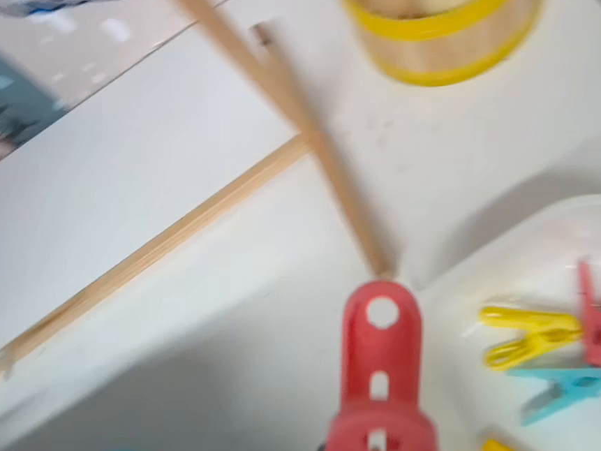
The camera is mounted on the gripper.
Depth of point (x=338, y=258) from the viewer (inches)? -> About 13.9 inches
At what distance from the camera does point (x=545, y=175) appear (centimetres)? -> About 30.0 centimetres
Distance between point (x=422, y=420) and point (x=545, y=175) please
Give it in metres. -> About 0.288 metres
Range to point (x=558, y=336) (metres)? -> About 0.259 metres
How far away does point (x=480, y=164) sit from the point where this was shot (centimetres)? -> About 32.5 centimetres
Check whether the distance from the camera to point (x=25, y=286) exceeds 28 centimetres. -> Yes
